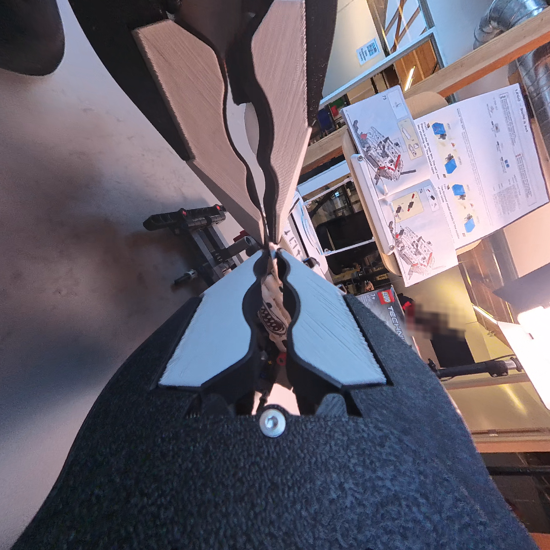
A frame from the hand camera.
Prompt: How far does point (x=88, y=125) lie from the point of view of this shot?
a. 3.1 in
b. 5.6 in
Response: b

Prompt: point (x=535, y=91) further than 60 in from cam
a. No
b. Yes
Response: b

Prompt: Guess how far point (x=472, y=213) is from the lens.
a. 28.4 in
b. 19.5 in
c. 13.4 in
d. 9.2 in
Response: b

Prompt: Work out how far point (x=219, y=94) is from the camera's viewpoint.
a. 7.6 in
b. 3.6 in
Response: b

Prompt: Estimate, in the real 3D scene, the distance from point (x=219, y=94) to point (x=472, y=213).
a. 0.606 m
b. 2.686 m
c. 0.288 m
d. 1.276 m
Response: a

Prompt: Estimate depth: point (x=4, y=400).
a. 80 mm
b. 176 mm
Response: a

